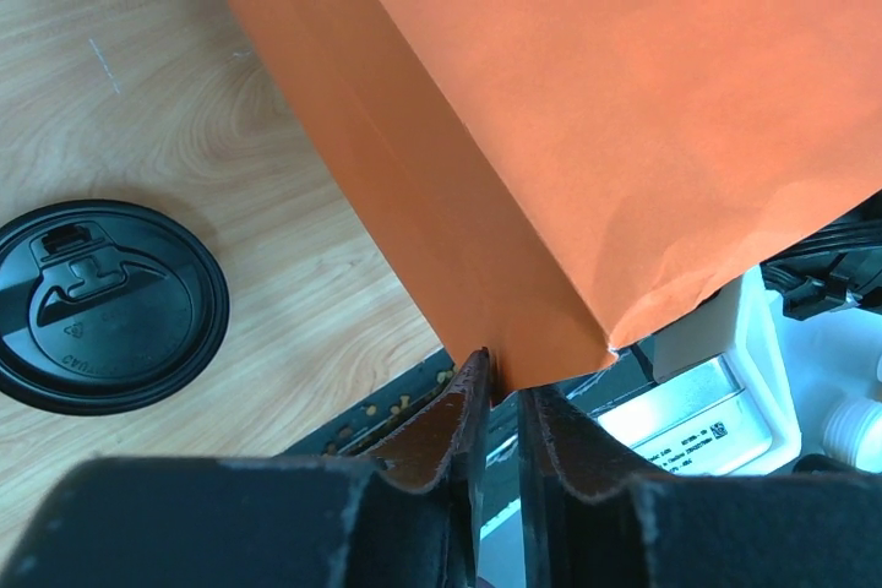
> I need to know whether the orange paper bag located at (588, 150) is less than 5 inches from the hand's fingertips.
yes
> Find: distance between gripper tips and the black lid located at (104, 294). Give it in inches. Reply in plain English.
About 7.5 inches from the black lid located at (104, 294).
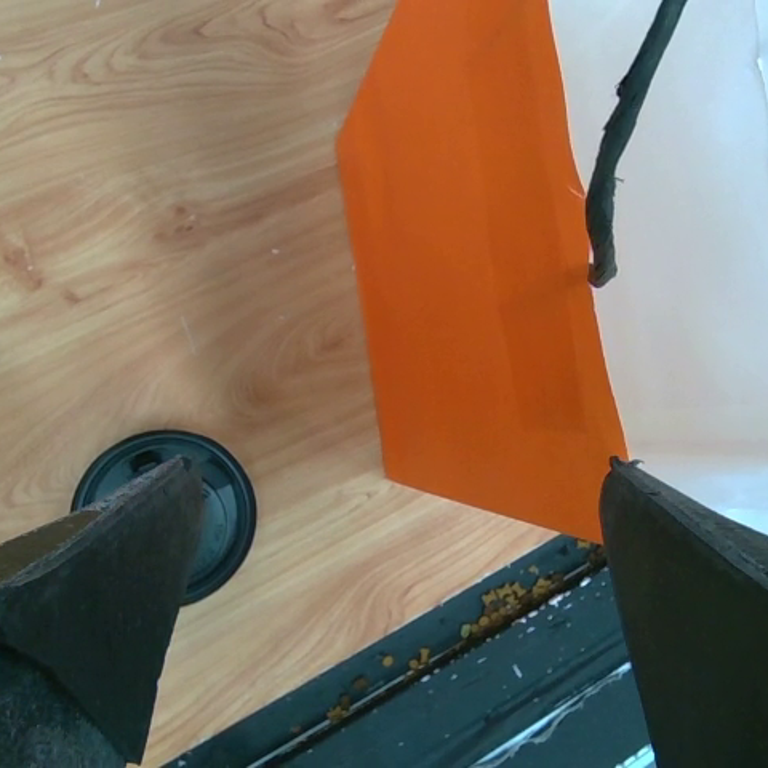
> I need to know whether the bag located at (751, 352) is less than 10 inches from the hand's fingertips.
yes
